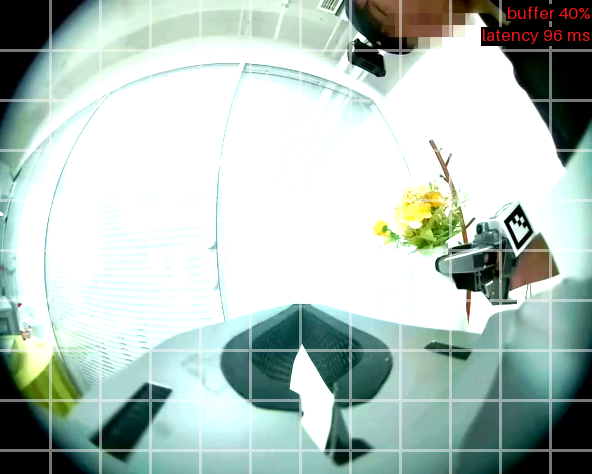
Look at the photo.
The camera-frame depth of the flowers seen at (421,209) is 7 in.
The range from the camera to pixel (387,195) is 23 in.
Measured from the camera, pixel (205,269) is 13 in away.
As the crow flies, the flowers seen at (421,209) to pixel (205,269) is 19 in.
